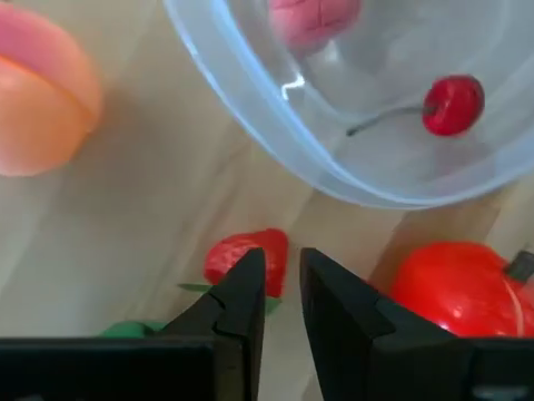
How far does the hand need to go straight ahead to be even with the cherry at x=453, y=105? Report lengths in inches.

2.1in

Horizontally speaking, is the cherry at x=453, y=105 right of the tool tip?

Yes

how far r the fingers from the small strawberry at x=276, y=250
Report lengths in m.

0.028m

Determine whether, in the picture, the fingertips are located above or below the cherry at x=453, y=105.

Below

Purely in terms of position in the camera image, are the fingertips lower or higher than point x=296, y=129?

Lower

